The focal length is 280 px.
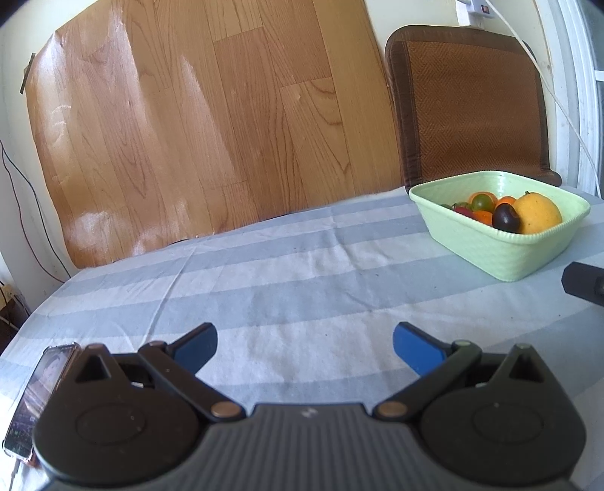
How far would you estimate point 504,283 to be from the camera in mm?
200

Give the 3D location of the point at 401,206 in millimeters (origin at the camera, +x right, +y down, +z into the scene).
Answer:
(143, -82, 413)

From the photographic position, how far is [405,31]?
323 mm

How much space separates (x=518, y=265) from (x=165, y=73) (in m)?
0.563

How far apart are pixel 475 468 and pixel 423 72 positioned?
0.500m

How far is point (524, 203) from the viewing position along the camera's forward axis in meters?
0.197

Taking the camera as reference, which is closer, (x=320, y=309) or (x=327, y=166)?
(x=320, y=309)

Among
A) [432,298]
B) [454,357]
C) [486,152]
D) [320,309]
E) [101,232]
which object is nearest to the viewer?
[454,357]

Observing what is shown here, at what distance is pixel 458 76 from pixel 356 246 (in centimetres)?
36.9

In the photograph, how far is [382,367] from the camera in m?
0.167

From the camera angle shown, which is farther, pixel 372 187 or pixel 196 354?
pixel 372 187

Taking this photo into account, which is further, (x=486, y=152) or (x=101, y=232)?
(x=101, y=232)

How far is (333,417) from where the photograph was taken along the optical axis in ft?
0.184

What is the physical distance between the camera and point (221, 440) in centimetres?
4.7

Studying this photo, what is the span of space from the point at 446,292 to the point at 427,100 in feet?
1.166

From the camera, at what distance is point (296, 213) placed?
500 millimetres

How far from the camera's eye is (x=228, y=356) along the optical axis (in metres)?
0.202

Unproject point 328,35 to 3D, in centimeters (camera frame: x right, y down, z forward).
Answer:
(3.1, -36.2, 34.8)

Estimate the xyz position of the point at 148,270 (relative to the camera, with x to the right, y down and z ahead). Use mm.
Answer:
(-253, 18, 391)

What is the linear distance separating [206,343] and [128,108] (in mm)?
503

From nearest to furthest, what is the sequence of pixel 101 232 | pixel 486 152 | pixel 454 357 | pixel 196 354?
pixel 454 357 → pixel 196 354 → pixel 486 152 → pixel 101 232

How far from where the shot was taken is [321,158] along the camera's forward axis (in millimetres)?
458

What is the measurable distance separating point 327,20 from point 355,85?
0.127 meters
